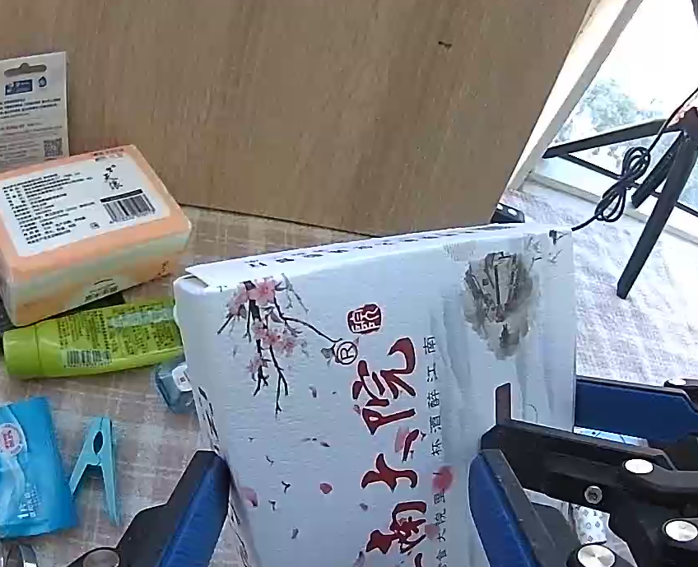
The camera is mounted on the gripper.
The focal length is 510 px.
Is the spot at pixel [546, 3] farther from the camera than the spot at pixel [356, 484], or is it the other way around?
The spot at pixel [546, 3], I'd say.
The spot at pixel [425, 445] is how far from the camera (centimeters)?
Somewhere near 11.9 cm.
Which of the spot at pixel [211, 526] or the spot at pixel [309, 19] is the shorter distance from the camera?
Going with the spot at pixel [211, 526].
distance from camera to the spot at pixel [297, 308] (centimeters)?
10.3 cm or so.
Work out how far the spot at pixel [546, 301] is from the camera's viewpoint. Measure in centimeters.
Depth: 13.7 cm.
Between the spot at pixel [211, 526] and the spot at pixel [546, 3], what's the distance (centimeters)?
I'd say 33.1 cm.
